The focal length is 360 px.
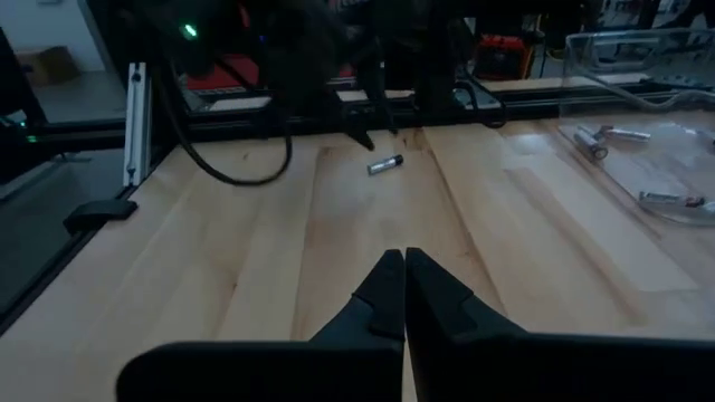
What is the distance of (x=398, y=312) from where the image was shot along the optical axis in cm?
6.8

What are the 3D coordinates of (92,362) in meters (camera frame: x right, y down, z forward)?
(-0.162, 0.097, 0.218)

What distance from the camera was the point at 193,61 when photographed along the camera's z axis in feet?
0.914

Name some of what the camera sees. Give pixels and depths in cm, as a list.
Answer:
- loose battery (384, 164): 40.0 cm

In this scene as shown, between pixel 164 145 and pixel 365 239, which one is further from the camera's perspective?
pixel 164 145

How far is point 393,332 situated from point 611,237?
0.972ft

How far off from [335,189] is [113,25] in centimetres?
31.2

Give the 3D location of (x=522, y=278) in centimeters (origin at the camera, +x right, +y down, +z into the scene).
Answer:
(11.3, 5.4, 25.5)

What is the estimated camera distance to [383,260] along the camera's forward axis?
9.7 cm

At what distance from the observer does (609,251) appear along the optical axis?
27.3 cm

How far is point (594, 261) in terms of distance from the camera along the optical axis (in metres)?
0.265

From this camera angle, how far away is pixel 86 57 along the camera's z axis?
3654mm

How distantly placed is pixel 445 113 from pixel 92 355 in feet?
1.440

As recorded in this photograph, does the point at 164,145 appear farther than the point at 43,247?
Yes

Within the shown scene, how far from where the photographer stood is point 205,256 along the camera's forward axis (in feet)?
0.967

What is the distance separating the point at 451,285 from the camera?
0.079 m

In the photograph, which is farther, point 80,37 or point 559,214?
point 80,37

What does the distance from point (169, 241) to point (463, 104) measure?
15.34 inches
